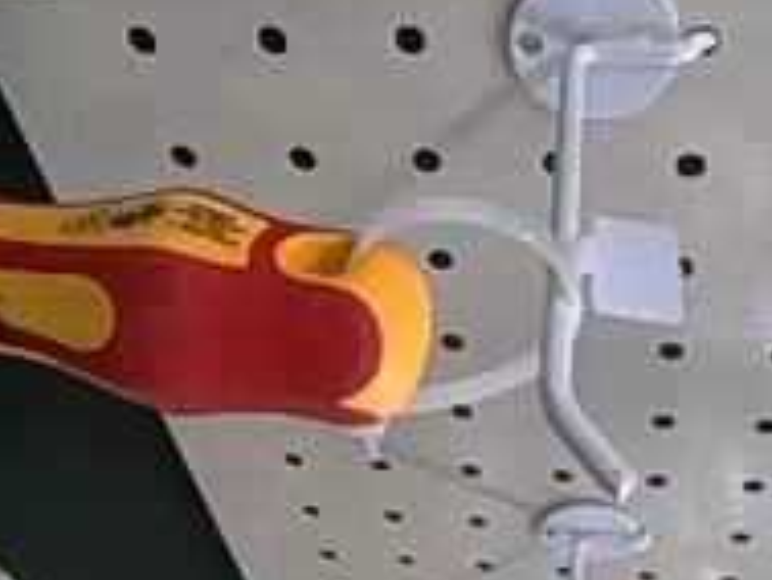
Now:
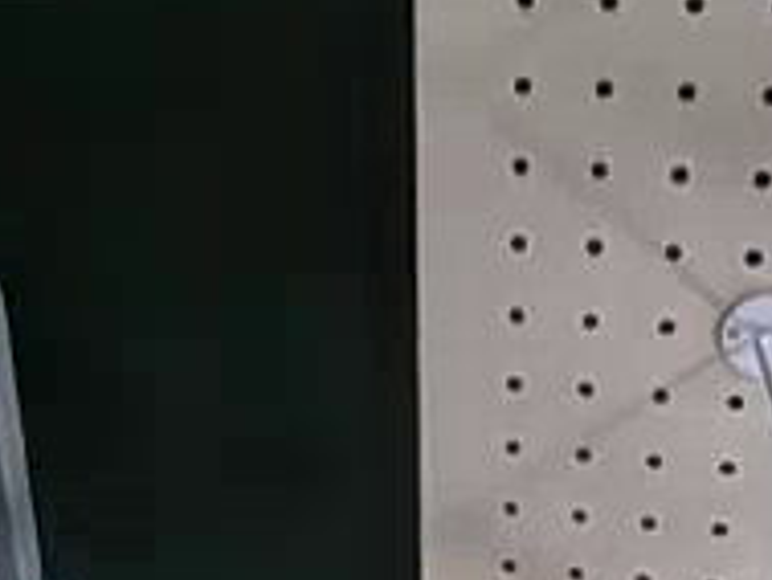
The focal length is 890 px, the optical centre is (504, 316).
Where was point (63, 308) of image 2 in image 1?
out of view
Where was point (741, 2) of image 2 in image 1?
out of view
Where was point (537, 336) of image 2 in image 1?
[191, 77]
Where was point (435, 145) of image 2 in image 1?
out of view
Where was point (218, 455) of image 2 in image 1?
out of view
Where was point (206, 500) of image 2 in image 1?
out of view
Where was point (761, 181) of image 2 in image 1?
out of view
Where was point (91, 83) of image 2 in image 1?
out of view
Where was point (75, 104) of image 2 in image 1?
out of view
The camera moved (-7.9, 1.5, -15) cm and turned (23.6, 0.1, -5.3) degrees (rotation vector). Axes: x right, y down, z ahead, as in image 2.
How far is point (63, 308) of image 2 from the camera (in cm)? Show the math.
Same point in image 1: out of view, so can't triangulate
Estimated depth ≈ 39.4 cm
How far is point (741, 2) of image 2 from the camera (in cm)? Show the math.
Same point in image 1: out of view, so can't triangulate
Estimated depth ≈ 29.4 cm
